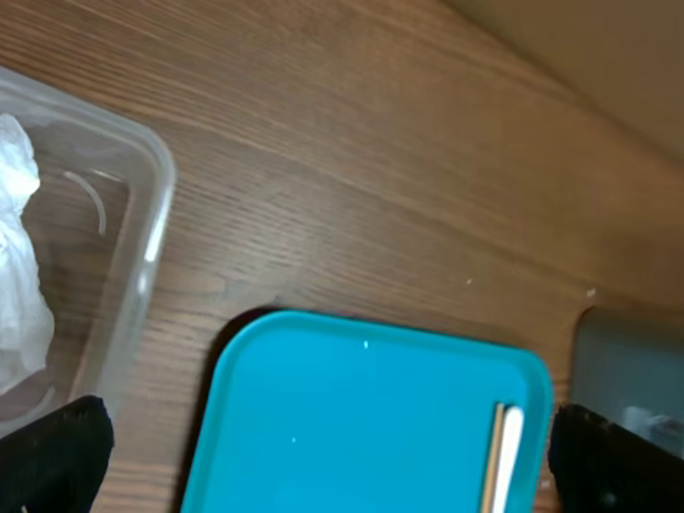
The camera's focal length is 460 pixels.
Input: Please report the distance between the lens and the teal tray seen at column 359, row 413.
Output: 34.4 centimetres.
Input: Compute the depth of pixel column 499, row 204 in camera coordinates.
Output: 39.8 centimetres.
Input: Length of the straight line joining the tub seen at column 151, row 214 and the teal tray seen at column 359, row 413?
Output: 22.5 centimetres.
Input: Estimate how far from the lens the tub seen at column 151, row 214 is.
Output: 18.8 centimetres.
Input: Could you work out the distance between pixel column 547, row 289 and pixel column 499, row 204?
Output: 9.8 centimetres.
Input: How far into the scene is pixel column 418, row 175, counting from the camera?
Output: 36.0 centimetres.
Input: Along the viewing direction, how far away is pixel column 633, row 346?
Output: 40.0 centimetres.
